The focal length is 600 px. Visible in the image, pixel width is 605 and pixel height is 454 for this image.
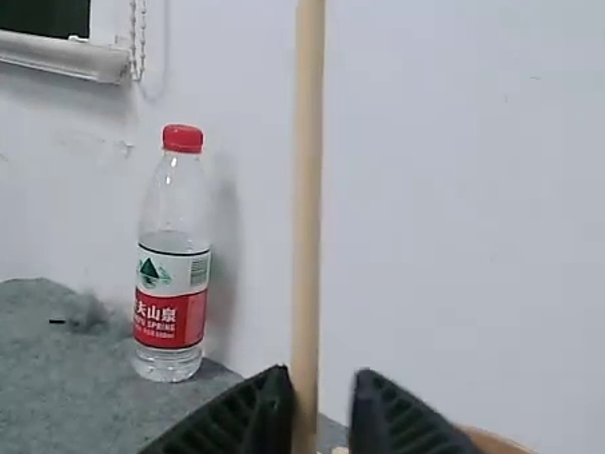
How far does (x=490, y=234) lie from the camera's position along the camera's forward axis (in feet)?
1.482

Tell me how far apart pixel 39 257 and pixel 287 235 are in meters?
0.375

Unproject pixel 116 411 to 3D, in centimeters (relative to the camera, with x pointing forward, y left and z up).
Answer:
(49.9, 15.3, -15.3)

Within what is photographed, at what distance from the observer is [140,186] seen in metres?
0.647

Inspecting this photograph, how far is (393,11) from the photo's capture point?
0.471 metres

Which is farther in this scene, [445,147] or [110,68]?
[110,68]

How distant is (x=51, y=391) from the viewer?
51.7cm

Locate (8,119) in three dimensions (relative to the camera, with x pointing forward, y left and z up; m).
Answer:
(0.752, 0.353, 0.129)

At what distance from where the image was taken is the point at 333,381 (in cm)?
54.7

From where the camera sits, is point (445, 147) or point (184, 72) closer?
point (445, 147)

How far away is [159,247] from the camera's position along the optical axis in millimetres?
535

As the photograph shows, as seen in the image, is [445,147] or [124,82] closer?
[445,147]

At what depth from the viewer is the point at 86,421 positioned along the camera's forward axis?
1.587 ft

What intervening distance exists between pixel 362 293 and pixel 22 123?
477mm

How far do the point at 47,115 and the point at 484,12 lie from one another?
0.503 meters

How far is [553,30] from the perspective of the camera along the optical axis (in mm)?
411

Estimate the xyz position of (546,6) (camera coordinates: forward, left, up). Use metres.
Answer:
(0.412, -0.164, 0.148)

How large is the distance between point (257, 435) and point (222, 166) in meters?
0.491

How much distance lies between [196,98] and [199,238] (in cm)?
13.9

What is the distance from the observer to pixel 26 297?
68.2 centimetres

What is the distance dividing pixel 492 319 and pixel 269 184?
22.9 cm
